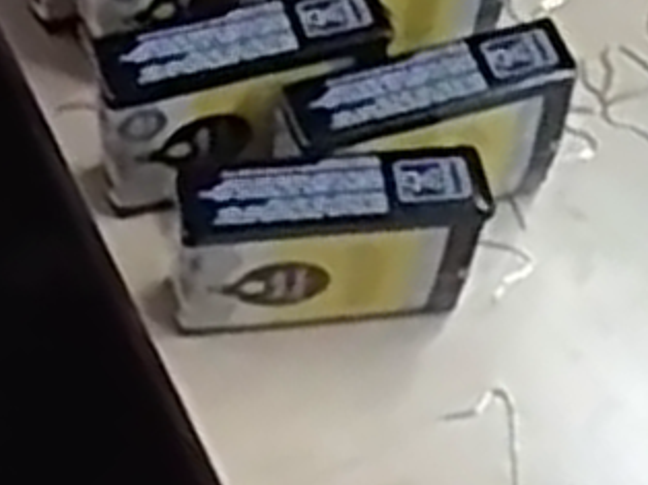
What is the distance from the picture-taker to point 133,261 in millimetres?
428

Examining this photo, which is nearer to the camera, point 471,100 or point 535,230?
point 471,100

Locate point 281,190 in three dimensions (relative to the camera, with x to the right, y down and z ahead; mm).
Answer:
(-10, -12, 371)

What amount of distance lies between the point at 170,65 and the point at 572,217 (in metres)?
0.122

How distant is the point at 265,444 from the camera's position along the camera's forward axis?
0.402 meters

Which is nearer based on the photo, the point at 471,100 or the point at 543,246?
the point at 471,100

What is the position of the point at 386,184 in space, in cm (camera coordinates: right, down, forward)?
(1.5, -1.3, 37.5)

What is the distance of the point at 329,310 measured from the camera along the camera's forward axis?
0.406m

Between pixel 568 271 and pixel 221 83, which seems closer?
pixel 221 83

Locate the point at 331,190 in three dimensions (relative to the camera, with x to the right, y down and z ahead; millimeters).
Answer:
(2, -12, 373)

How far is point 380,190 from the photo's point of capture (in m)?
0.375

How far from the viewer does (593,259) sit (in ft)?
1.421

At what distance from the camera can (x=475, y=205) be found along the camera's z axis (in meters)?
0.381

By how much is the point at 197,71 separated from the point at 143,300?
0.067 meters

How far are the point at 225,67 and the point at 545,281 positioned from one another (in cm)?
10.5

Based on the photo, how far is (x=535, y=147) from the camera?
0.411 m

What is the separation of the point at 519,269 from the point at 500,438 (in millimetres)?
47

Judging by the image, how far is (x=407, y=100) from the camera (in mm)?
390

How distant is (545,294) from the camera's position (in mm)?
428

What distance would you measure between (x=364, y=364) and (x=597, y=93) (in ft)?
0.348

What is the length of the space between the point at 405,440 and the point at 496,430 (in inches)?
0.90
